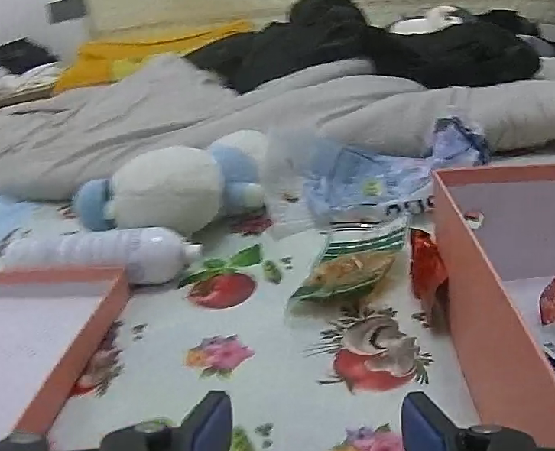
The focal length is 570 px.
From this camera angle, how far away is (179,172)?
0.62 metres

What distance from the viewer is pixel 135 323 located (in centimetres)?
53.3

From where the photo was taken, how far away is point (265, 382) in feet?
1.43

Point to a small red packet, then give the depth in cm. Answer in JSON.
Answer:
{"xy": [422, 261], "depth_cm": 50.5}

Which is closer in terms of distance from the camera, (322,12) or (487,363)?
(487,363)

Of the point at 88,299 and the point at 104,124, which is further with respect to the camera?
the point at 104,124

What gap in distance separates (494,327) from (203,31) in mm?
1867

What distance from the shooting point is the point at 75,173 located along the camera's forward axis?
854mm

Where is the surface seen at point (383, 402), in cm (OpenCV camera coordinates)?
(7.7, 12.9, 39.5)

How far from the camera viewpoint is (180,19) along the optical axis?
6.673 ft

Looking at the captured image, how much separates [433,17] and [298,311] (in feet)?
4.55

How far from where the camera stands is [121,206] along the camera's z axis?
0.62 metres

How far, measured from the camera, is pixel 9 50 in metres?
2.09

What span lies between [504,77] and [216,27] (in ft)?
4.31

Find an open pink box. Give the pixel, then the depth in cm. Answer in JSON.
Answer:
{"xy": [505, 348], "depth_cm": 28.8}

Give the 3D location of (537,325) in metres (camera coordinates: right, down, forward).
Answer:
(0.224, 0.084, 0.449)

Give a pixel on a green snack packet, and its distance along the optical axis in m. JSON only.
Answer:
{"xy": [351, 261], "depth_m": 0.547}

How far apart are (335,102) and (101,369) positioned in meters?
0.56

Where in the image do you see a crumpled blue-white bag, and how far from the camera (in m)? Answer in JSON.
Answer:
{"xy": [361, 177], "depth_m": 0.726}

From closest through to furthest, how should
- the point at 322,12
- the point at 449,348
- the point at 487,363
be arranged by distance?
the point at 487,363 < the point at 449,348 < the point at 322,12

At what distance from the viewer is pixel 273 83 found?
985 mm
